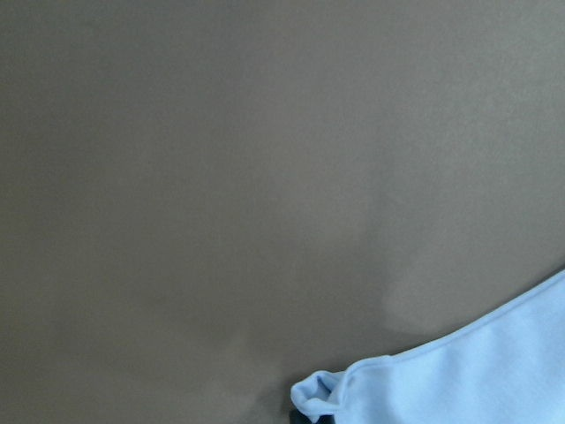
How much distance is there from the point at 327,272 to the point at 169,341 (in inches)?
2.69

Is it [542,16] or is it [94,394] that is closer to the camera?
[94,394]

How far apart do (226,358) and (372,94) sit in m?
0.123

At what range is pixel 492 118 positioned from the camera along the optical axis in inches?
6.90

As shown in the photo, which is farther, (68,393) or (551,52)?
(551,52)

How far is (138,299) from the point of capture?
0.528 feet

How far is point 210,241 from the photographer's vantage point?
164 millimetres

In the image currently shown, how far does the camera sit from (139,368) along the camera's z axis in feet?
0.524

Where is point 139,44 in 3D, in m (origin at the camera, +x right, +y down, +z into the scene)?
(-0.057, -0.068, 0.165)

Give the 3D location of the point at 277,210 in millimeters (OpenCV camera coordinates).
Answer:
(-2, -2, 167)

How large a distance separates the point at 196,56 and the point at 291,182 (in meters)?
0.064

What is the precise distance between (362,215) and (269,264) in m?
0.043

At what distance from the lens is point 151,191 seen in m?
0.163

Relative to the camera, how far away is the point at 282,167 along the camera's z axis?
168 mm

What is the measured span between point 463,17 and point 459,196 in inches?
3.04

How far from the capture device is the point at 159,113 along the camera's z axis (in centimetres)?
16.4

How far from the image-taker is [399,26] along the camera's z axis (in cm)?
17.3

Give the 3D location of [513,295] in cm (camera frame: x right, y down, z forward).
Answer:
(9.7, 3.4, 17.3)

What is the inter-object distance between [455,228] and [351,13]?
100mm

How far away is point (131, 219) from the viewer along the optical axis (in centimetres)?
16.2

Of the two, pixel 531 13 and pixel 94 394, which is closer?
pixel 94 394
